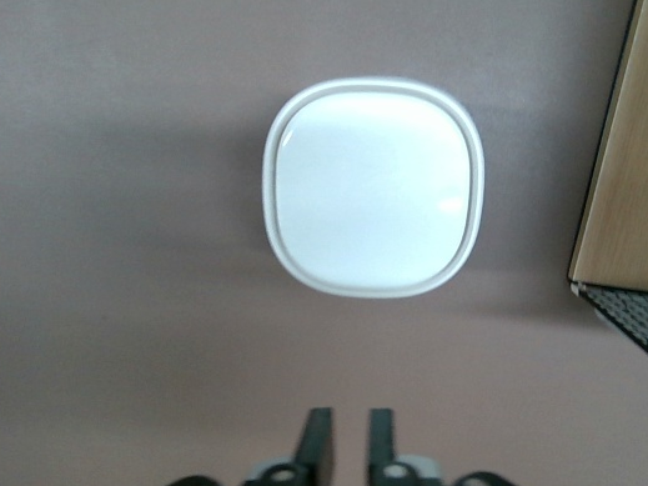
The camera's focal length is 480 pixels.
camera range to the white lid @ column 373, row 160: 28.3cm.
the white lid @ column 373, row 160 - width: 13.1cm.
